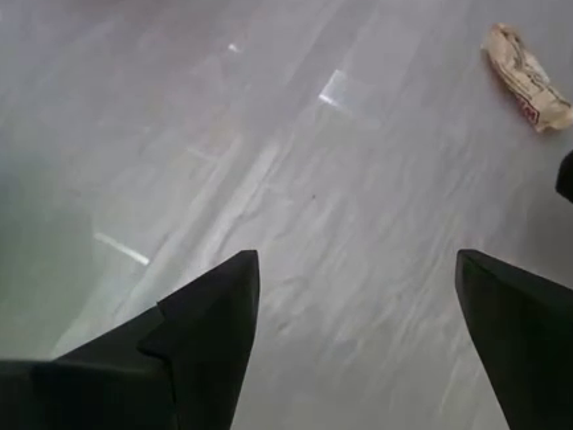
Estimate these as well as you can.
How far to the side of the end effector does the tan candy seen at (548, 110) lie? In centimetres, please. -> 13.0 to the right
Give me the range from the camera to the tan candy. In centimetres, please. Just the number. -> 26.1
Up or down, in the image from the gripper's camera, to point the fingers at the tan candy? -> up
